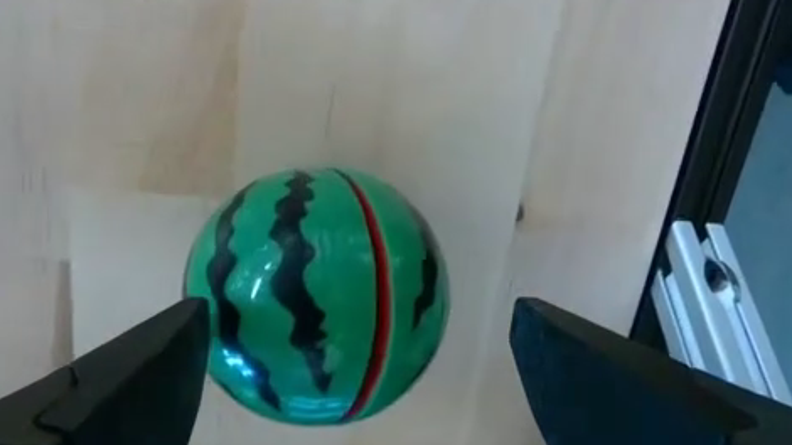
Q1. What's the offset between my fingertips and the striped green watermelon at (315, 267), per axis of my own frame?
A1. Left: 0.5 in, up: 0.4 in, forward: 0.2 in

